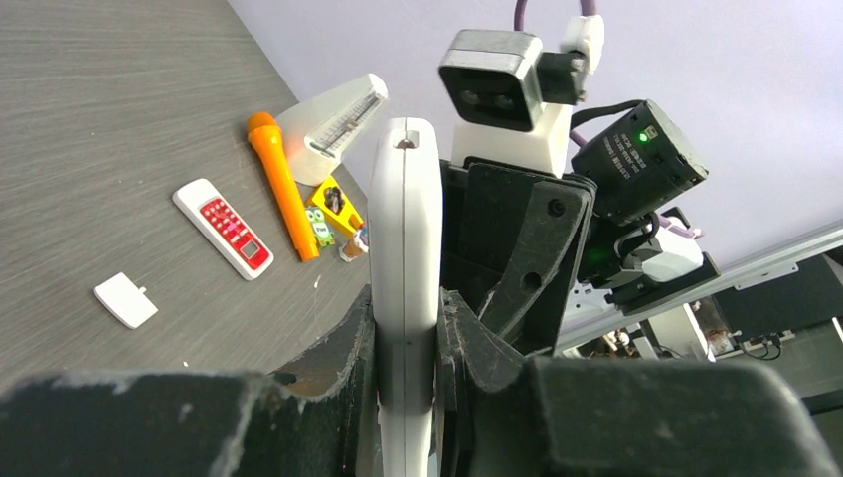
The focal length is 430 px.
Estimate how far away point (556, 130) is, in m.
0.200
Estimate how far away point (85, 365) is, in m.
0.348
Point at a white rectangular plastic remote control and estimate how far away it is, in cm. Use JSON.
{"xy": [200, 201], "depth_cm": 50.3}
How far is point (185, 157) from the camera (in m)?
0.535
